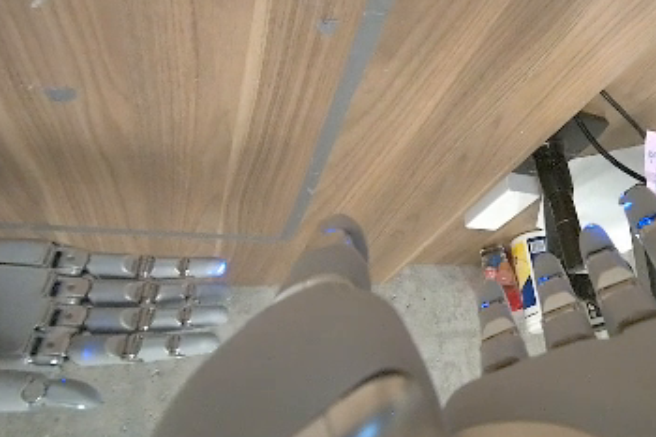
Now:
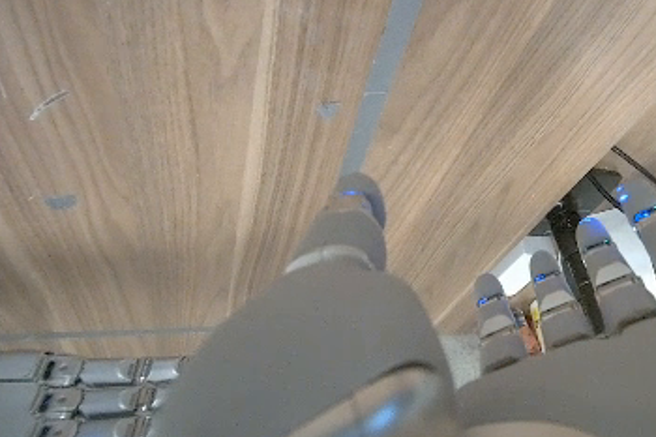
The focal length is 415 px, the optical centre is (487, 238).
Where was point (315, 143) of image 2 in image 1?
[313, 59]
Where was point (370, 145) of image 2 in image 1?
[366, 66]
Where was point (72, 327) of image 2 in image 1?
[67, 221]
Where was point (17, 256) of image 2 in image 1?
[16, 144]
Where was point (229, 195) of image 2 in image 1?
[227, 104]
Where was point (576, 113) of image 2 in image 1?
[569, 54]
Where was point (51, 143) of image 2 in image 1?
[52, 33]
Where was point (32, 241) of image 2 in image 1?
[31, 131]
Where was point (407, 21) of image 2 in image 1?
out of view
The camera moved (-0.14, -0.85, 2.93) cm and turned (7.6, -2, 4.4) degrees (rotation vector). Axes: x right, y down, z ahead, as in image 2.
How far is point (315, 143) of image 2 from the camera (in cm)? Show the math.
Same point in image 1: (313, 59)
Lens distortion: small, but non-square pixels can throw off triangulation
Estimated depth ≈ 35.5 cm
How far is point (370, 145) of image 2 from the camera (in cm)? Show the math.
Same point in image 1: (366, 66)
Lens distortion: small, but non-square pixels can throw off triangulation
Estimated depth ≈ 37.3 cm
